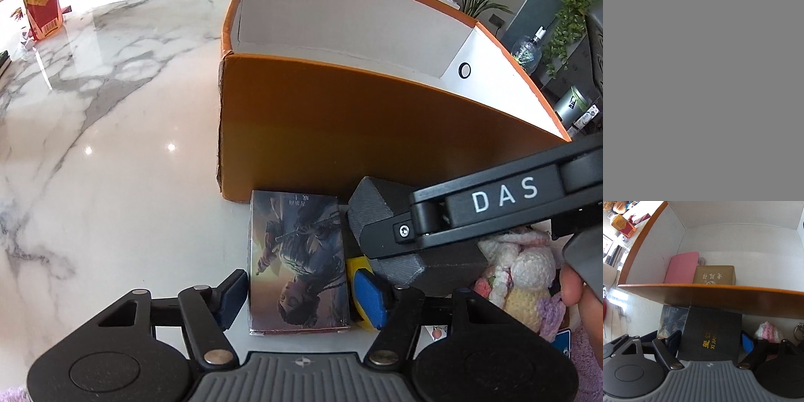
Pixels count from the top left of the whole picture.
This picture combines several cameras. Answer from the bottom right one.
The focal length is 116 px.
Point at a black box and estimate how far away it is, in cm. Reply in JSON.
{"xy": [713, 334], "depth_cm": 12.8}
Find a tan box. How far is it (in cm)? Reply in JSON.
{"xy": [714, 275], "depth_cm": 15.7}
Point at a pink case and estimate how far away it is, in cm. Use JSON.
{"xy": [682, 269], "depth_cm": 20.6}
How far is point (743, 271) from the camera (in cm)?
19.6
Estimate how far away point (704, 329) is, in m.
0.131
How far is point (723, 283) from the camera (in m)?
0.151
